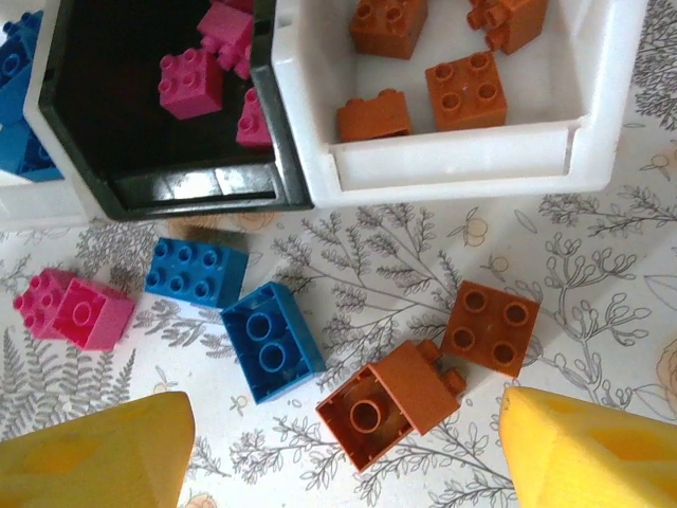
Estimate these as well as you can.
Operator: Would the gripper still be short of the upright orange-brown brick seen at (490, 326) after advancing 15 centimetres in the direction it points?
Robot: Nope
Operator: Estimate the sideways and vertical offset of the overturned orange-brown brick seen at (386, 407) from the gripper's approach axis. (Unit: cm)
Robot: Right by 1.8 centimetres, then down by 5.9 centimetres
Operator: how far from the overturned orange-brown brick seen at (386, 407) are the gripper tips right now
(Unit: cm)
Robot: Approx. 8.5 centimetres
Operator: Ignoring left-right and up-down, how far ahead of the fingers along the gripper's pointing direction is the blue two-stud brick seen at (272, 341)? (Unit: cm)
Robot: Approx. 8.9 centimetres
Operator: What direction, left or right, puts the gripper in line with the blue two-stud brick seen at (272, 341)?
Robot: Left
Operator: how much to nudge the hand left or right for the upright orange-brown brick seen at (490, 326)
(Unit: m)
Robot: Right by 0.059 metres
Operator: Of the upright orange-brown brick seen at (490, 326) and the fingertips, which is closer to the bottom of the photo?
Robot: The fingertips
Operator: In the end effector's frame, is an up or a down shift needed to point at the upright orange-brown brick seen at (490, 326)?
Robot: Down
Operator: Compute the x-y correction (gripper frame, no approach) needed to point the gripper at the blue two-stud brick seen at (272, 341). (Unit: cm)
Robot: Left by 3.3 centimetres, then down by 4.8 centimetres
